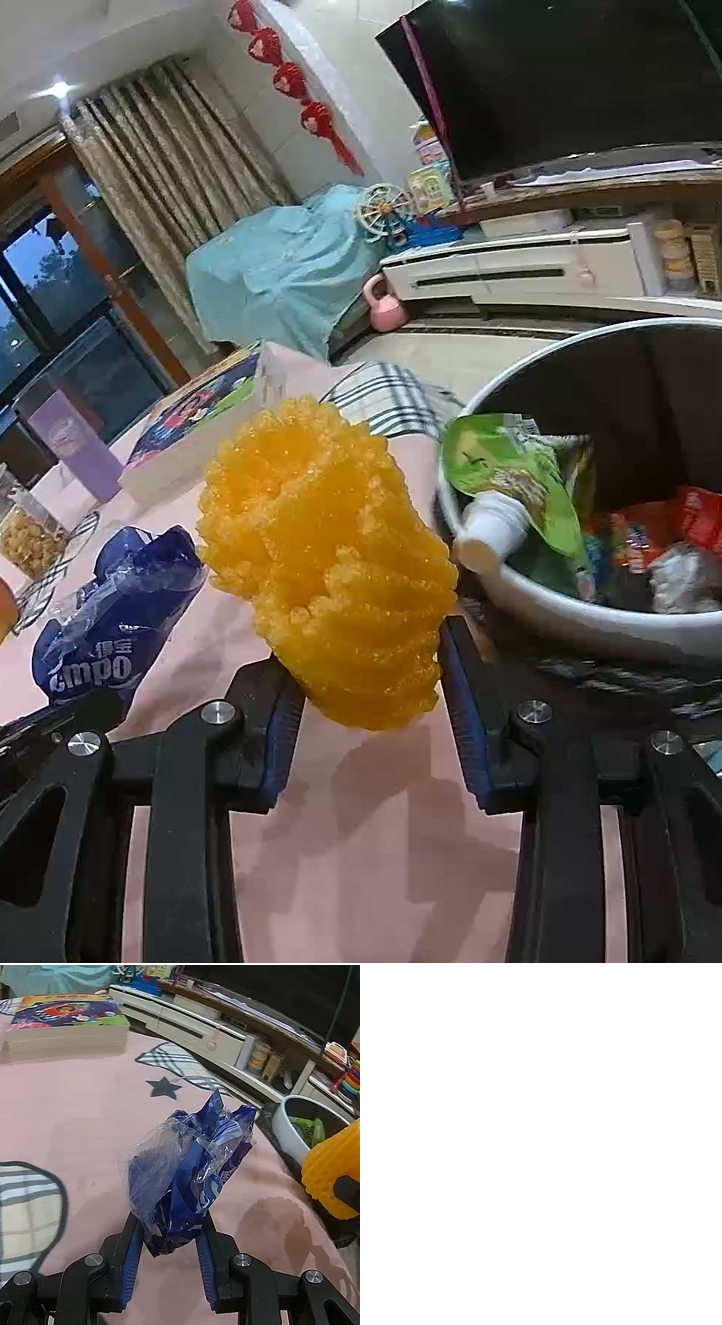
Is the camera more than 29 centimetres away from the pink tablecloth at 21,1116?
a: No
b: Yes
a
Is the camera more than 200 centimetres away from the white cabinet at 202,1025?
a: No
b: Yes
a
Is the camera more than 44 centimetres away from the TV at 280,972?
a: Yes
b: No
a
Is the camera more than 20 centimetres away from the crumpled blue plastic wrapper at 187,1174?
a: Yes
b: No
b
